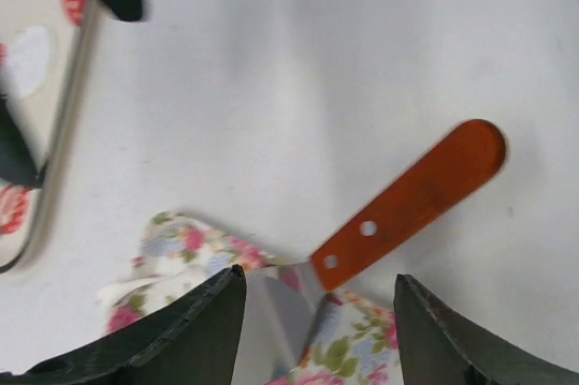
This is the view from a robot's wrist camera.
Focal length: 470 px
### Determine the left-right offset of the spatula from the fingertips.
Left by 1.9 centimetres

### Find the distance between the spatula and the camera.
25.2 centimetres

